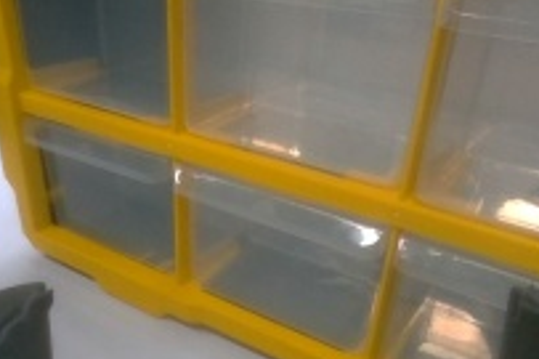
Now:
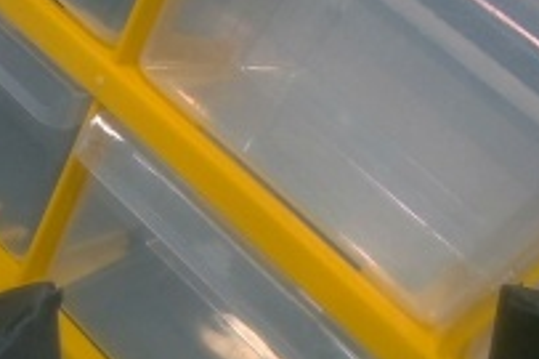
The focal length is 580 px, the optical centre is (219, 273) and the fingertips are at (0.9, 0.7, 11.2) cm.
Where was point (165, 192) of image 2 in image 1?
[226, 188]
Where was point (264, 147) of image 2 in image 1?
[270, 138]
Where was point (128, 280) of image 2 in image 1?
[249, 264]
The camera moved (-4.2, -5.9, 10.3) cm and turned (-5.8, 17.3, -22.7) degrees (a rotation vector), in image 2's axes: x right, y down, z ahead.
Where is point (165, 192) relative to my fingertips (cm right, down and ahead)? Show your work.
Same point in image 1: (226, 188)
Lens distortion: small
Corrected for the turn = (226, 188) rotated by (5.8, -17.3, 22.7) degrees = (96, 98)
Disparity in y = 98 − 192 = -94 px
Pixels from centre = 98 − 273 = -175 px
Depth = (focal length × move down − pixels from centre × move ahead) / disparity = (580 × (-5.9) − (-175) × 10.3) / (-94) = (-3422 − (-1802.5)) / (-94) = -1619.5 / (-94) = 17.2 cm
Right of the camera = (x − centre x) × depth / focal length = (165 − 219) × 17.2 / 580 = -1.6 cm
Down from the camera = (y − centre y) × depth / focal length = (192 − 273) × 17.2 / 580 = -2.4 cm
From the fingertips = (right, down, depth) − fingertips = (-1.6, -2.4, 17.2) − (0.9, 0.7, 11.2) = (-2.5, -3.1, 6.0) cm
Would the fingertips close on that exact spot? no
